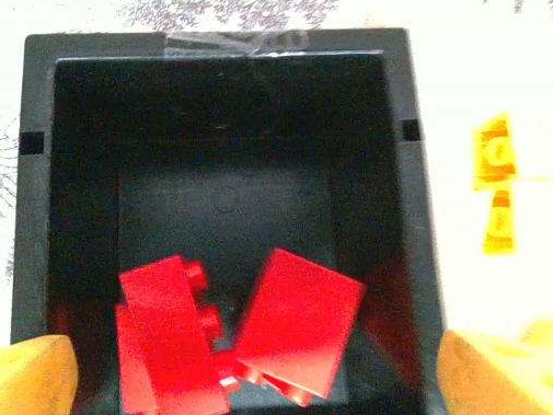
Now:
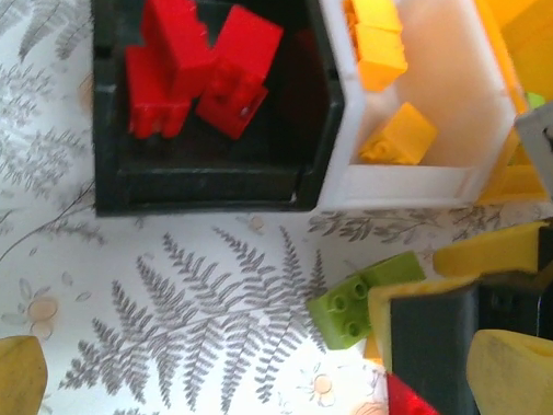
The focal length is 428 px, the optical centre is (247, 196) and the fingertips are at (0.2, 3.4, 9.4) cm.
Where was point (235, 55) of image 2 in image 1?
[276, 360]
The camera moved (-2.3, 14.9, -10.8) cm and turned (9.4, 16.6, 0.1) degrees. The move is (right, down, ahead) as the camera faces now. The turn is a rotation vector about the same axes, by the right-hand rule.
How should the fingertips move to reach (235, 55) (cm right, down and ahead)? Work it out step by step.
In image 1: (276, 360)
Lens distortion: small
Corrected for the turn = (276, 360) rotated by (-9.4, -16.6, -0.1) degrees = (148, 452)
Parallax in y = 452 - 55 = 397 px
Pixels from centre = 452 - 196 = 256 px
Depth = (focal length * move down - pixels from centre * move ahead) / parallax = (428 * 14.9 - 256 * (-10.8)) / 397 = (6377.2 - (-2764.8)) / 397 = 9142 / 397 = 23.0 cm
Right of the camera = (x - centre x) * depth / focal length = (235 - 247) * 23.0 / 428 = -0.6 cm
Down from the camera = (y - centre y) * depth / focal length = (55 - 196) * 23.0 / 428 = -7.6 cm
From the fingertips = (right, down, depth) - fingertips = (-0.6, -7.6, 23.0) - (0.2, 3.4, 9.4) = (-0.8, -11.0, 13.6) cm
Between the fingers? no
